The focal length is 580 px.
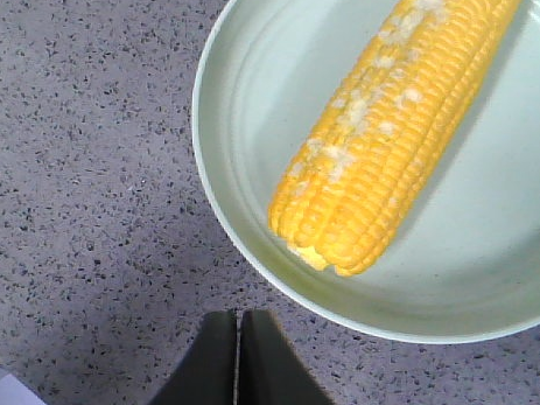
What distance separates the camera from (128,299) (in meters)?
0.255

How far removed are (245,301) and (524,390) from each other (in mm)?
120

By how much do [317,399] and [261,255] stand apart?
0.498ft

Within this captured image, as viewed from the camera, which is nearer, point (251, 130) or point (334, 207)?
point (334, 207)

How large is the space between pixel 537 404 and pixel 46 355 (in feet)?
0.681

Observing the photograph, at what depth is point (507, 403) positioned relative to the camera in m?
0.245

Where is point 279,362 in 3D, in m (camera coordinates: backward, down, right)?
(-0.095, 0.026, 0.002)

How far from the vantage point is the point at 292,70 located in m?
0.278

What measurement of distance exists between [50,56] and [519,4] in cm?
21.8

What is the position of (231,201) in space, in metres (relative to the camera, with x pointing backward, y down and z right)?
(-0.250, 0.000, -0.017)

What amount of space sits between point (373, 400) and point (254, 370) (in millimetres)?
167

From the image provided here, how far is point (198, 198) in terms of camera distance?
0.264 metres

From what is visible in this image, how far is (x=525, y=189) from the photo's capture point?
258 millimetres

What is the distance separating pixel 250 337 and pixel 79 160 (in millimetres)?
193

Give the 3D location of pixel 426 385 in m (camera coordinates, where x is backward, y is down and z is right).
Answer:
(-0.245, 0.076, 0.065)

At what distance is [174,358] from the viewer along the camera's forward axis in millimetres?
247

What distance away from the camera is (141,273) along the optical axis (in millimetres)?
256

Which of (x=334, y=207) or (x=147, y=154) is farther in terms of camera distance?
(x=147, y=154)

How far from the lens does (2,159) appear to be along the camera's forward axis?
0.274m

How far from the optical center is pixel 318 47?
0.279 meters
